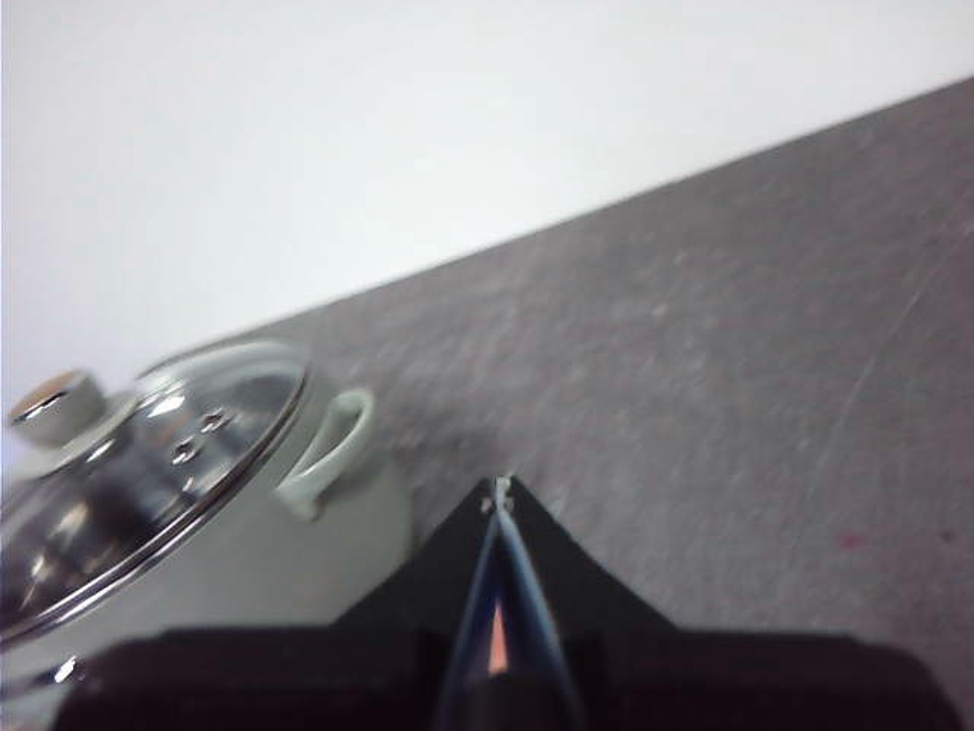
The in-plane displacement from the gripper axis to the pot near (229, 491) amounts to 12 centimetres left and 9 centimetres down.
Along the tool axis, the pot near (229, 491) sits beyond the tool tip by 15 centimetres.
